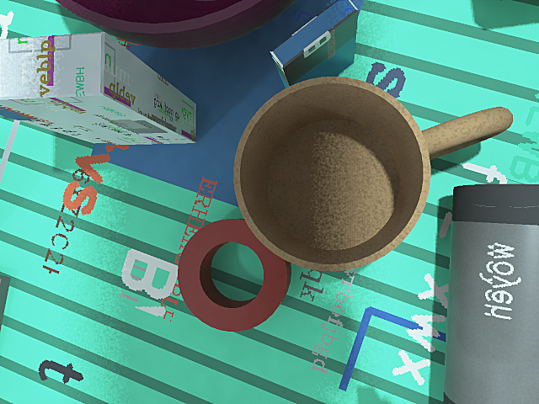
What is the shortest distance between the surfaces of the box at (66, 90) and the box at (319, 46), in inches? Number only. 2.0
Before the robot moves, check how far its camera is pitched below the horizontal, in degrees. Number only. 81
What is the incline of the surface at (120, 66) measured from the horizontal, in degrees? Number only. 90
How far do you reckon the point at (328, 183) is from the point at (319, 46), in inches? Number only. 2.8
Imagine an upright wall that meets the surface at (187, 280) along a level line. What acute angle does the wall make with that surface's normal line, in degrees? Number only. 0
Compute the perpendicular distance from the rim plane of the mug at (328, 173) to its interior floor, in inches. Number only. 2.2
